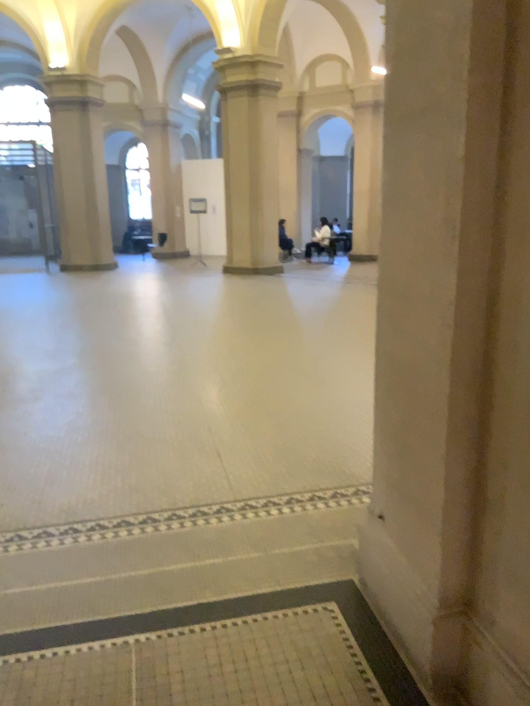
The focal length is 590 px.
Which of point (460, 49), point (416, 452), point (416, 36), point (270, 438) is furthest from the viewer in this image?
point (270, 438)

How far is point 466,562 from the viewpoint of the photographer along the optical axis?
185 centimetres

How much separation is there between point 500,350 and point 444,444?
1.08ft

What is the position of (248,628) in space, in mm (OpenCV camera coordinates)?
(-56, 1040, 2168)

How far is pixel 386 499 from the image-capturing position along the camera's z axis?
7.25 ft

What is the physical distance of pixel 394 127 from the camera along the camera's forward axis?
1905 mm

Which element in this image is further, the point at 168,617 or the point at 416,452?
the point at 168,617

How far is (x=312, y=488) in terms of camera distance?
3.27m

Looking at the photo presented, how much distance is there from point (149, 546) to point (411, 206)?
6.24 feet

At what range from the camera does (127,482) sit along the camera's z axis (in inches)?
132

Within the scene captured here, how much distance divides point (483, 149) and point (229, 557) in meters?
1.96

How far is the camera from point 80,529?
2869 mm

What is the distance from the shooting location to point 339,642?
2086 millimetres

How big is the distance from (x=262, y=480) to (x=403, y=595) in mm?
1447

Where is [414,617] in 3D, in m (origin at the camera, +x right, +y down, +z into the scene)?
(0.49, 0.89, 1.93)

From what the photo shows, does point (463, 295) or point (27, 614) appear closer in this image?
point (463, 295)

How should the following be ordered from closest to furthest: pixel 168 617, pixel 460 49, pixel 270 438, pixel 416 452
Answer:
1. pixel 460 49
2. pixel 416 452
3. pixel 168 617
4. pixel 270 438

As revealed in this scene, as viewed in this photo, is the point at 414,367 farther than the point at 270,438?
No

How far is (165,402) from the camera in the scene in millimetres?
4707

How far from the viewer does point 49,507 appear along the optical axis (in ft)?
10.2

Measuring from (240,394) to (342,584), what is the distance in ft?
8.40

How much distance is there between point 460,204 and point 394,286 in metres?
0.44

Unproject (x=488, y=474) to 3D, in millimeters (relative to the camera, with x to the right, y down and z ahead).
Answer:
(649, 373, 1708)
